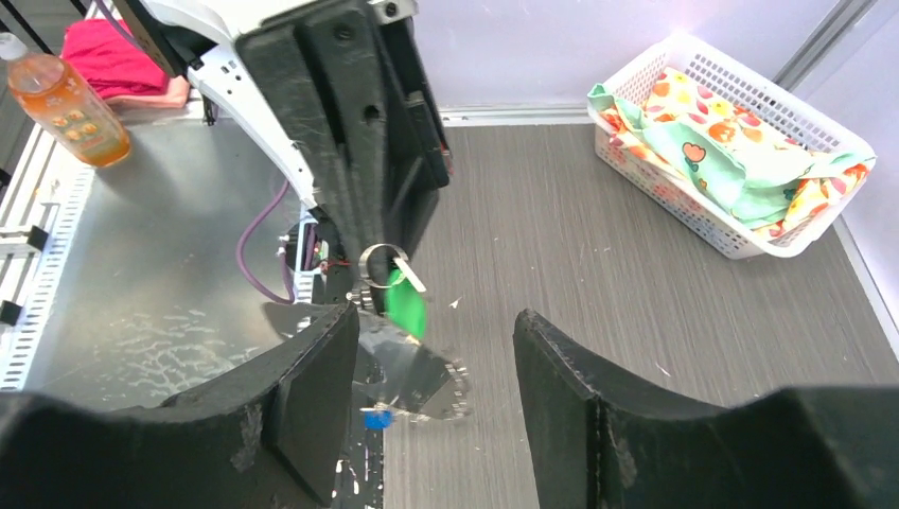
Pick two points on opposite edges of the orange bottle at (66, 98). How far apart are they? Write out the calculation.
Physical size ≈ 8.7 cm
Endpoints: (40, 125), (85, 80)
Size in pixels = √((85 - 40)² + (125 - 80)²) = 64 px
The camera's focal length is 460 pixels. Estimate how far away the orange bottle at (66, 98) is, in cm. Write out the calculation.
Distance = focal length · physical size / size in pixels = 460 · 8.7 / 64 = 62.5 cm
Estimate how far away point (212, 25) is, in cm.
37.1
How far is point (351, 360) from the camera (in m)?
0.14
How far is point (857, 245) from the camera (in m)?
0.70
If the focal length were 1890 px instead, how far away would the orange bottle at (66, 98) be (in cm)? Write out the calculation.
Distance = focal length · physical size / size in pixels = 1890 · 8.7 / 64 = 256.9 cm
